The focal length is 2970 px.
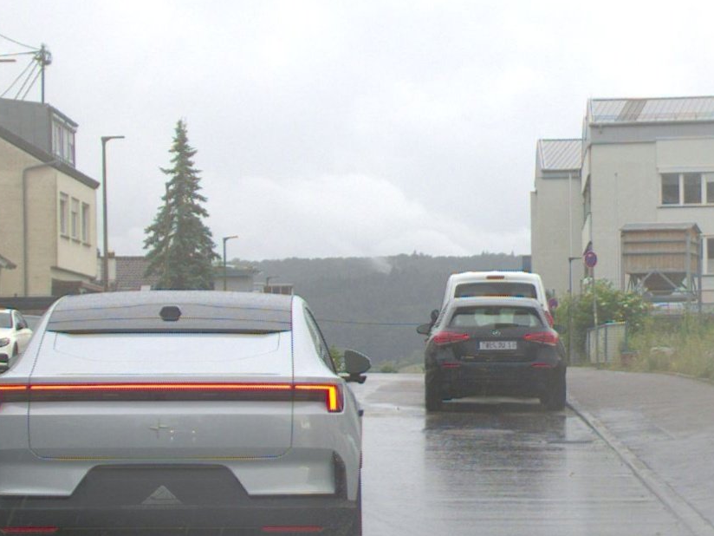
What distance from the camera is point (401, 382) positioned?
46.7 ft

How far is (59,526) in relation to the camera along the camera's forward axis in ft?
46.5

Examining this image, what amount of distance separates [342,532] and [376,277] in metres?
1.23

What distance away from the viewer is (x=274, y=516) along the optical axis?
46.7ft

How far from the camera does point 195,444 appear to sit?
14142mm

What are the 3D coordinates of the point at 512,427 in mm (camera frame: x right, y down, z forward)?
(1930, 1968, 36854)

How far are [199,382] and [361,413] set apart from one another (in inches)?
35.0

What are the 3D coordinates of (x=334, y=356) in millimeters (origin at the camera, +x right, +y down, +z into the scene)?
(-106, 423, 14218)

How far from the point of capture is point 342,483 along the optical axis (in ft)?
47.0

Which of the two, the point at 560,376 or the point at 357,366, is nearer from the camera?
the point at 357,366

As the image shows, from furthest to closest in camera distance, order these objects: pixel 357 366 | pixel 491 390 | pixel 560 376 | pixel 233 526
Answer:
pixel 491 390
pixel 560 376
pixel 357 366
pixel 233 526

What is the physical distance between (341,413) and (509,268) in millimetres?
29246

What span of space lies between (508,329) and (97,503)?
75.1ft

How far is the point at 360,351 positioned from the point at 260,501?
0.87 metres

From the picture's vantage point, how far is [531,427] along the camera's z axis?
3688cm

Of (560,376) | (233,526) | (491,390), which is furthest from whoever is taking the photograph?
(491,390)

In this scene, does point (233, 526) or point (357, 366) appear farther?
point (357, 366)

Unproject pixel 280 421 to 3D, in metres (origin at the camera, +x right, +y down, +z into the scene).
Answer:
(-0.36, 0.73, 14.12)

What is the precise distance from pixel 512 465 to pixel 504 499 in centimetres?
43

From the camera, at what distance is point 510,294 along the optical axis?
37.2 m

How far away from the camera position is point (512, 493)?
36.9 m

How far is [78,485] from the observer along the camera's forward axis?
1415cm

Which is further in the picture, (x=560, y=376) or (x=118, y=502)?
(x=560, y=376)
